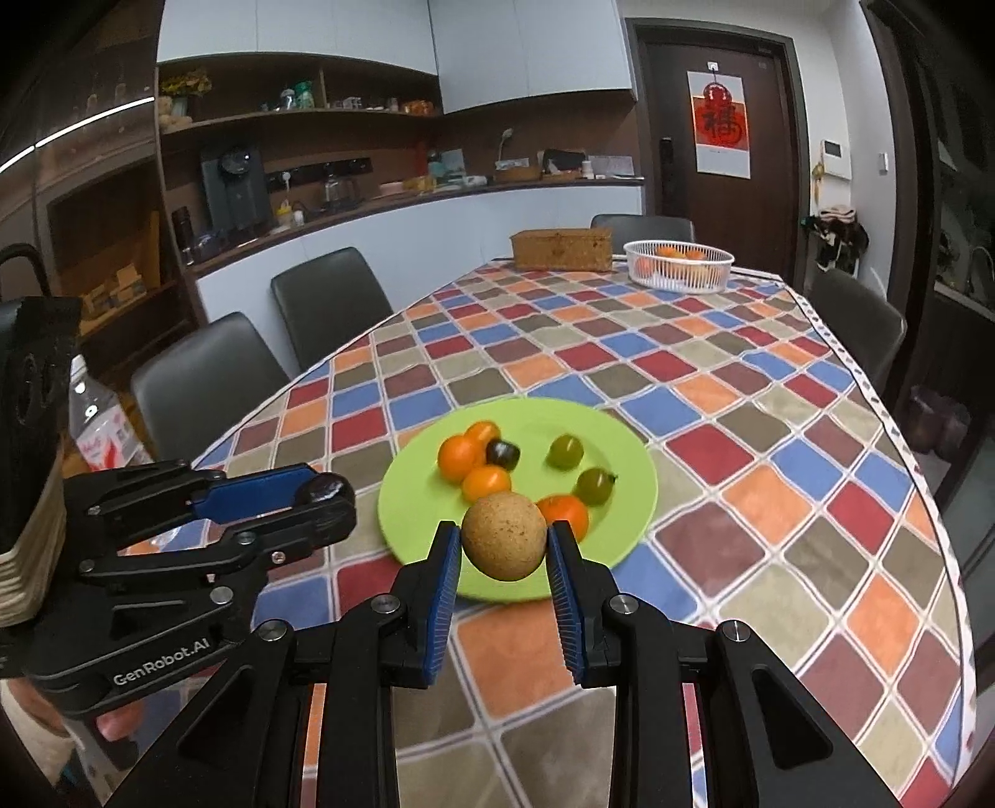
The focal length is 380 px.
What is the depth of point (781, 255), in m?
1.672
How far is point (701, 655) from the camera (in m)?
0.065
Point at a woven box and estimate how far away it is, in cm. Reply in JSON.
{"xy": [571, 248], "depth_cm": 86.1}
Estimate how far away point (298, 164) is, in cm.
120.9
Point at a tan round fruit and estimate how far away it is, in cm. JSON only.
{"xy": [502, 526], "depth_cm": 11.3}
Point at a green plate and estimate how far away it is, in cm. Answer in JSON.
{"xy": [416, 498], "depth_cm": 29.9}
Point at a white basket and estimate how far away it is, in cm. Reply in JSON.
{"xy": [692, 276], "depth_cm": 69.3}
